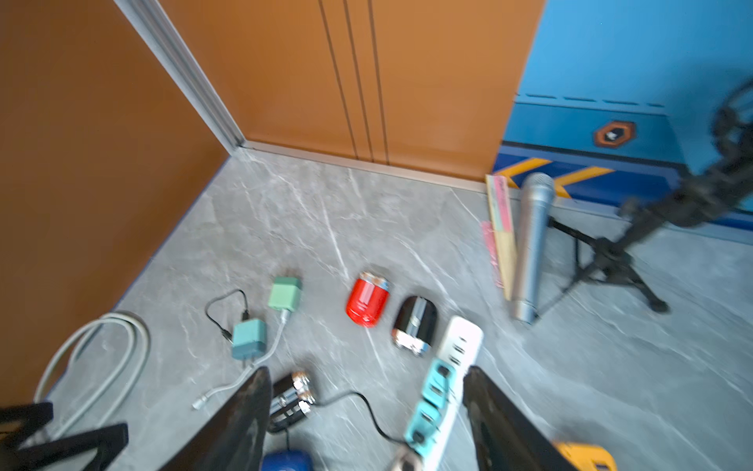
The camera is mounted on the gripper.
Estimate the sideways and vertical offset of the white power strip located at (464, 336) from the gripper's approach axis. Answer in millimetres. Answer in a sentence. The alignment correction needed for the white power strip located at (464, 336) in gripper coordinates is 123 mm right and 180 mm down.
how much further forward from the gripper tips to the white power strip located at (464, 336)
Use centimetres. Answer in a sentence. The approach-axis offset between the TCP and the white power strip located at (464, 336) is 18.8 cm.
